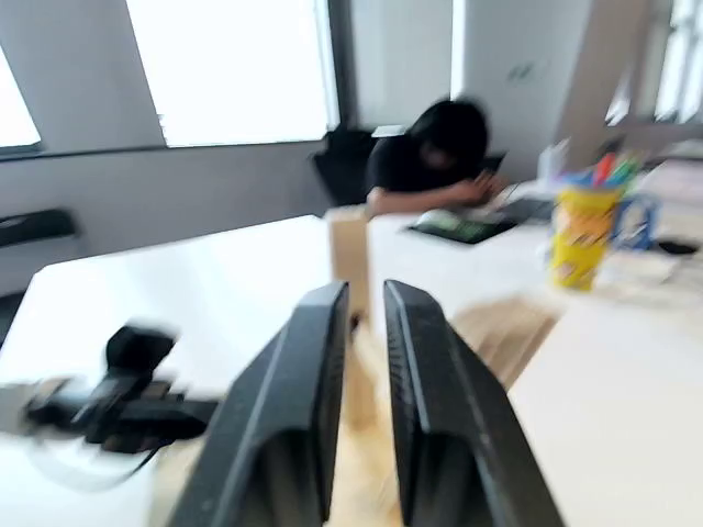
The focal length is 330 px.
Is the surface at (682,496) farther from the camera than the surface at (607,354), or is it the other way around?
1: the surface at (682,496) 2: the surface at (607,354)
2
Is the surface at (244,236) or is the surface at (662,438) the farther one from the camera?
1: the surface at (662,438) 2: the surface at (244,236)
2
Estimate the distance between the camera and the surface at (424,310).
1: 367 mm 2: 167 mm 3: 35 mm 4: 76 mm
4
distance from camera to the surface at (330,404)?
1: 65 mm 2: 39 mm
1
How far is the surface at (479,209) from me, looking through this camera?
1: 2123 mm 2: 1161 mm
2
